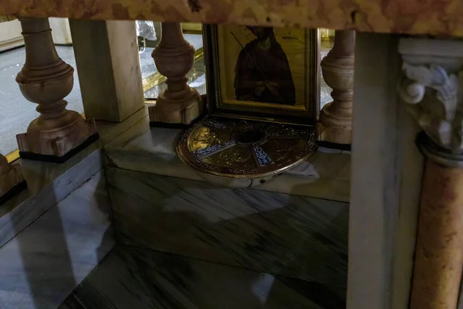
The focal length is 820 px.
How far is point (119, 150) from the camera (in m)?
2.423
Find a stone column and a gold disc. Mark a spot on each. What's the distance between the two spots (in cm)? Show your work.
Stone column: at (49, 97), depth ≈ 234.4 cm
Gold disc: at (245, 147), depth ≈ 238.2 cm
Offset across the image ≈ 57.7 cm
Depth offset = 238.2 − 234.4 = 3.8 cm
Straight-line distance = √(offset across the image² + depth offset²) = √(57.7² + 3.8²) = 57.8 cm
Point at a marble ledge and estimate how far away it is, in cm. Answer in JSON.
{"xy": [167, 163], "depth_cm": 236.4}
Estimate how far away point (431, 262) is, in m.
1.665
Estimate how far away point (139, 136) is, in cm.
250.1
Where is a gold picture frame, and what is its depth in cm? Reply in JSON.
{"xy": [243, 65], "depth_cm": 248.7}
